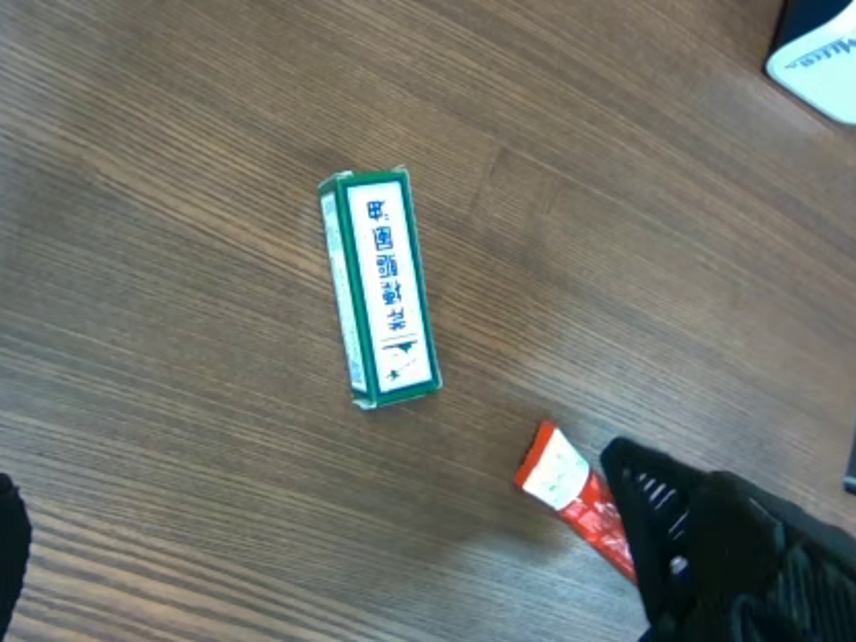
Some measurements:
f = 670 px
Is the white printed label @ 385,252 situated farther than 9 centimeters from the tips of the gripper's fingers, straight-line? Yes
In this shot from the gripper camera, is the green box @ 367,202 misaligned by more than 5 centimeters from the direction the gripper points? No
